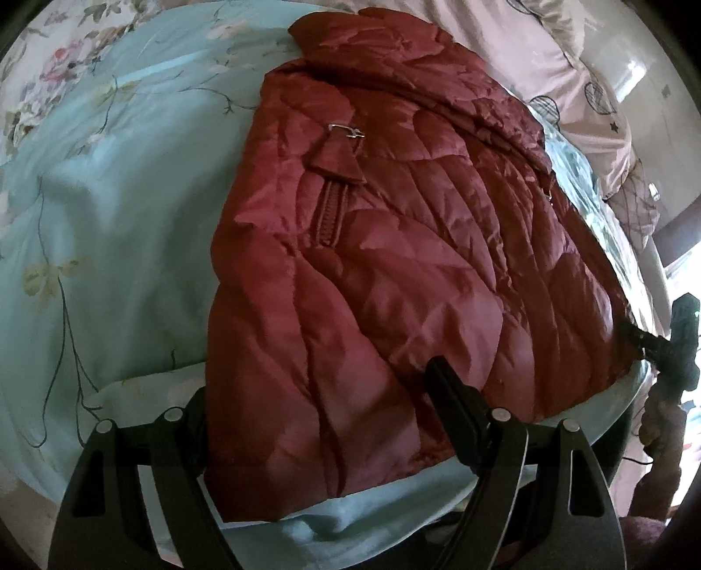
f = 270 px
**What distance separates the pale-green floral bedsheet seen at (110, 211) from the camera, in centimetres? Number only.**
13.7

**Which has the larger distance to the camera, the spot at pixel (345, 517) or the spot at pixel (294, 219)?**
spot at pixel (294, 219)

**Please report the distance between the lens and the spot at pixel (382, 291). Answer in centimetres. Number only.**
12.6

**does the camera sit more than 20 cm from the spot at pixel (262, 363)
True or false?**
false

**What depth would a depth sensor at the camera report for the spot at pixel (378, 195), in centimetres? Number only.**
17.6

**Now find how far the pale-green floral bedsheet seen at (110, 211) is from the spot at pixel (345, 517). Answer in centimetres. Number only.**
23.5

**Please estimate how far the spot at pixel (233, 460) lies from the spot at pixel (294, 219). Answer in centimetres. Number only.**
11.6

**Compute the norm of the vector from the spot at pixel (382, 291) to the spot at pixel (378, 195). Answer in centimetres. Number only.**
8.2

